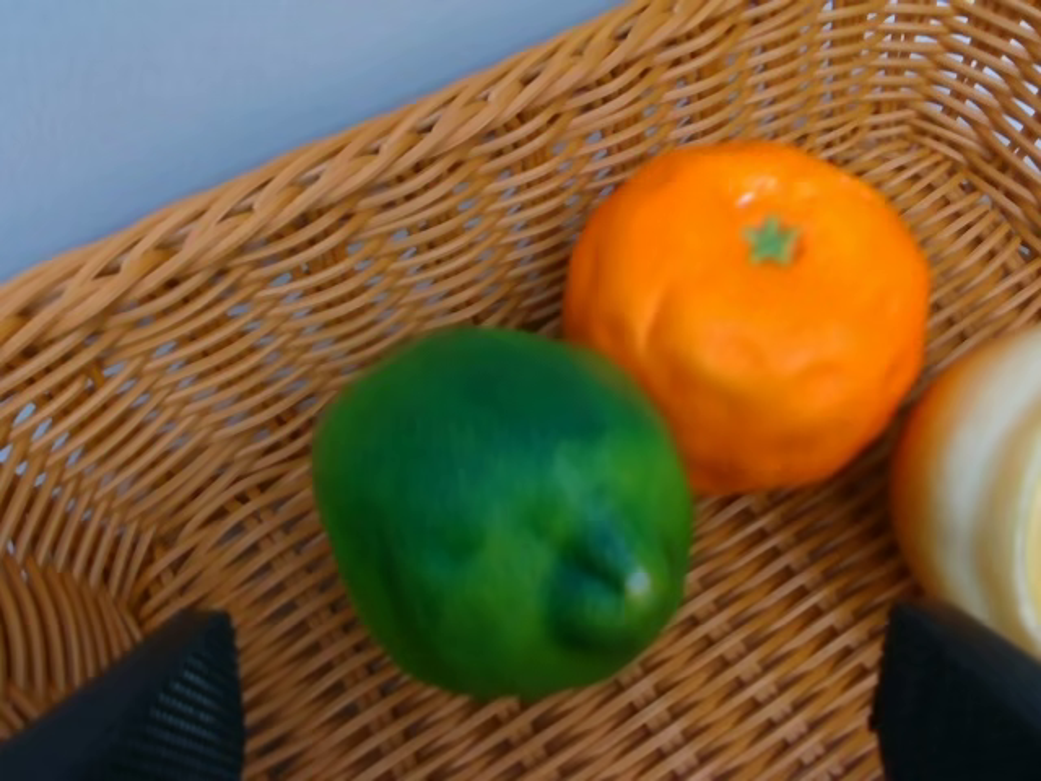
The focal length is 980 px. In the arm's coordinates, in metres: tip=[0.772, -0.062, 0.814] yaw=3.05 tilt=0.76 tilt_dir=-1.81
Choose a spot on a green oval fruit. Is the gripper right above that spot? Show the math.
Green oval fruit: pixel (506, 513)
Going straight down, the gripper lands at: (537, 650)
Error right in the picture ≈ -0.005 m
Error up in the picture ≈ 0.018 m
Picture right, in the arm's axes = (cos(yaw), sin(yaw)) = (cos(3.05), sin(3.05)) = (-0.996, 0.091)
Picture up, in the arm's axes = (-sin(yaw), cos(yaw)) = (-0.091, -0.996)
Move = error right · picture right + error up · picture up = -0.005 · (-0.996, 0.091) + 0.018 · (-0.091, -0.996) = (0.003, -0.018) m
Goal = tip + move = (0.772, -0.062) + (0.003, -0.018) = (0.775, -0.080) m
Length of the move = √(0.003² + (-0.018)²) = 0.018 m
Lined up (within 0.02 m)? 0.018 < 0.02, so yes
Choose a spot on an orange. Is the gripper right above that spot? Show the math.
Orange: pixel (749, 311)
Going straight down, the gripper lands at: (537, 650)
Error right in the picture ≈ 0.039 m
Error up in the picture ≈ 0.058 m
Picture right, in the arm's axes = (cos(yaw), sin(yaw)) = (cos(3.05), sin(3.05)) = (-0.996, 0.091)
Picture up, in the arm's axes = (-sin(yaw), cos(yaw)) = (-0.091, -0.996)
Move = error right · picture right + error up · picture up = 0.039 · (-0.996, 0.091) + 0.058 · (-0.091, -0.996) = (-0.044, -0.054) m
Goal = tip + move = (0.772, -0.062) + (-0.044, -0.054) = (0.728, -0.116) m
Length of the move = √((-0.044)² + (-0.054)²) = 0.070 m
Lined up (within 0.02 m)? 0.070 ≥ 0.02, so no
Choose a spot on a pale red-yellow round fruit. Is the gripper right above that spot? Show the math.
Pale red-yellow round fruit: pixel (976, 472)
Going straight down, the gripper lands at: (537, 650)
Error right in the picture ≈ 0.078 m
Error up in the picture ≈ 0.031 m
Picture right, in the arm's axes = (cos(yaw), sin(yaw)) = (cos(3.05), sin(3.05)) = (-0.996, 0.091)
Picture up, in the arm's axes = (-sin(yaw), cos(yaw)) = (-0.091, -0.996)
Move = error right · picture right + error up · picture up = 0.078 · (-0.996, 0.091) + 0.031 · (-0.091, -0.996) = (-0.081, -0.024) m
Goal = tip + move = (0.772, -0.062) + (-0.081, -0.024) = (0.691, -0.086) m
Length of the move = √((-0.081)² + (-0.024)²) = 0.084 m
Lined up (within 0.02 m)? 0.084 ≥ 0.02, so no
